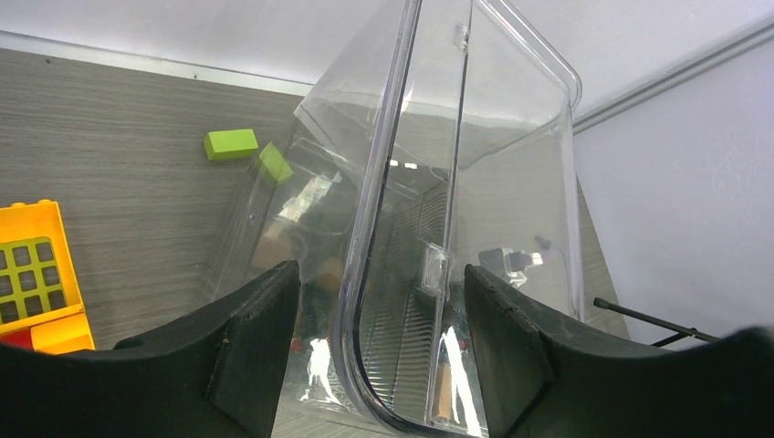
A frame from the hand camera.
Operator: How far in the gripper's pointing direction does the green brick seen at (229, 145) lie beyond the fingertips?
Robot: 26.0 centimetres.
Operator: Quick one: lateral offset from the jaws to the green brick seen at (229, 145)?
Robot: Left 17.0 centimetres.
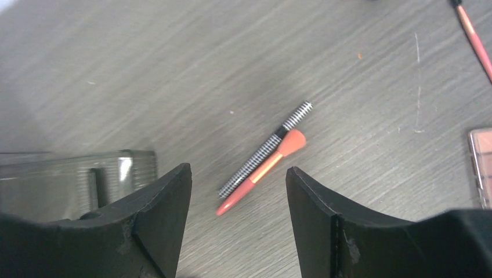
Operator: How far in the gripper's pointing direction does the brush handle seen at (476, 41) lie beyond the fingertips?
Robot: 13.7 centimetres.
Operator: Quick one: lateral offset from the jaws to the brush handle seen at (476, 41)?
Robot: Right 22.0 centimetres.
